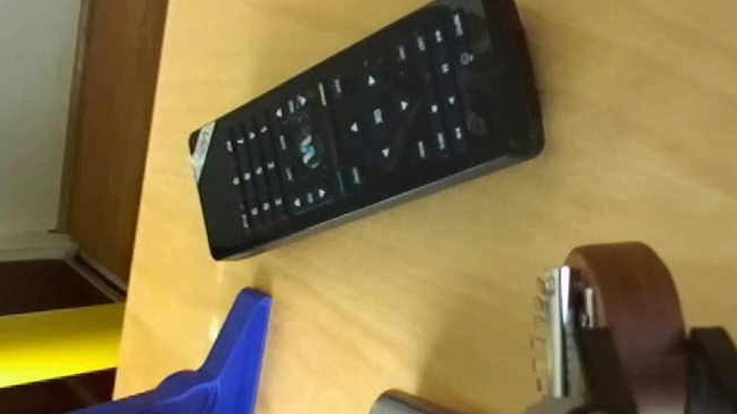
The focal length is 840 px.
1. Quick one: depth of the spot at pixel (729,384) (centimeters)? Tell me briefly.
Somewhere near 13 cm.
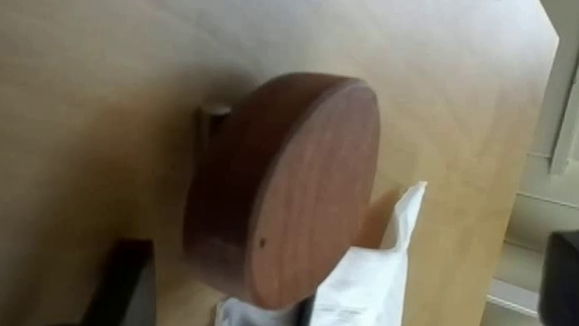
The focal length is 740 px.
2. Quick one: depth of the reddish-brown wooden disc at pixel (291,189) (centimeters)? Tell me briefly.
Somewhere near 16 cm.
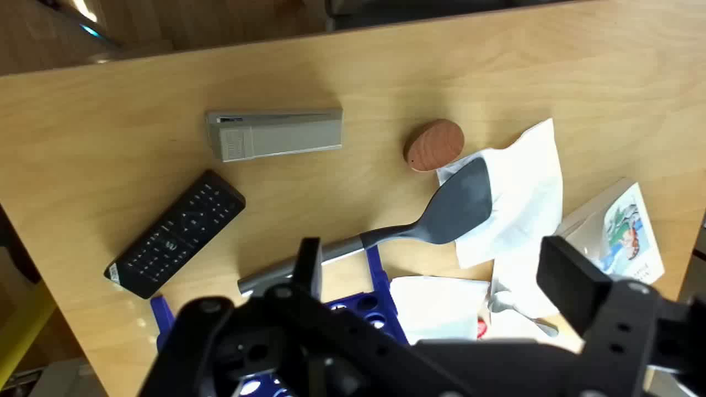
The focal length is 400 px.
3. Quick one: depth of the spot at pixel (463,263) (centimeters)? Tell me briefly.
Somewhere near 56 cm.
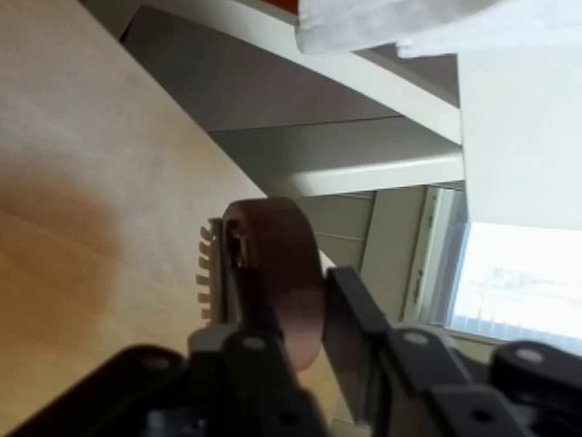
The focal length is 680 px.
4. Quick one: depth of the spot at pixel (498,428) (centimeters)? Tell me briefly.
Somewhere near 10 cm.
